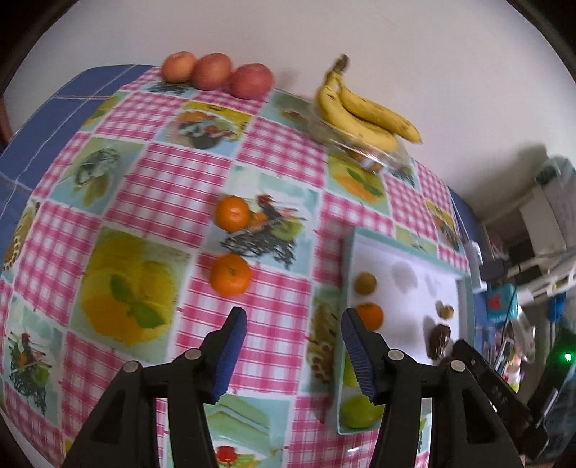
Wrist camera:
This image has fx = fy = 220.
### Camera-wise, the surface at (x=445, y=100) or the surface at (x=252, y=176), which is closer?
the surface at (x=252, y=176)

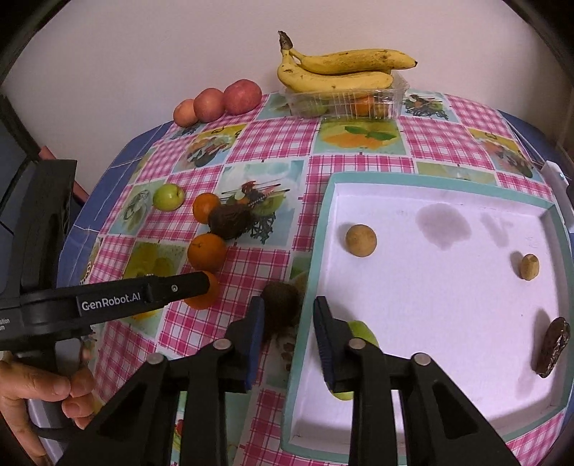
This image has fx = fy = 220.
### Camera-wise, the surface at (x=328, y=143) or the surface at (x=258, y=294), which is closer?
the surface at (x=258, y=294)

